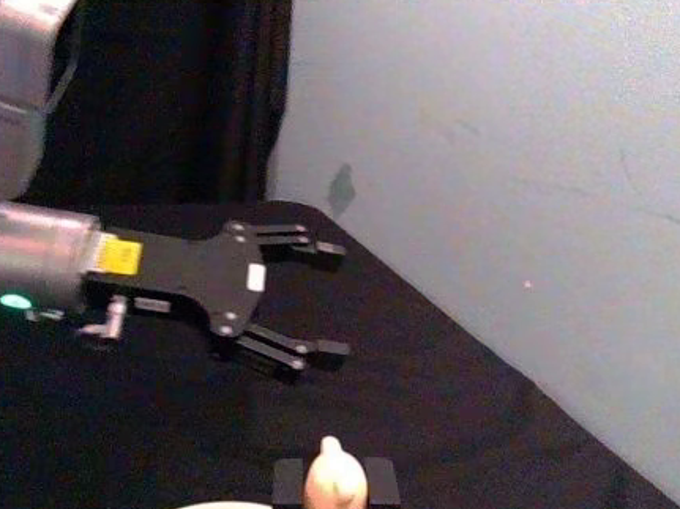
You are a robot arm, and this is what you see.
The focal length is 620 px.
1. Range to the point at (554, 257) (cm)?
About 52.4 cm from the camera.
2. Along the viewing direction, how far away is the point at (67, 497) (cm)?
It's about 35.2 cm away.
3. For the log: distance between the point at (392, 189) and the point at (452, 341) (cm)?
It's about 20.9 cm.
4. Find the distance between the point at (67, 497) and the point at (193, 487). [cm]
I'd say 7.5 cm.
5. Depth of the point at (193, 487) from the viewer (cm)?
Depth: 37.9 cm.
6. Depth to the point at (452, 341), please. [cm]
Maybe 59.0 cm.
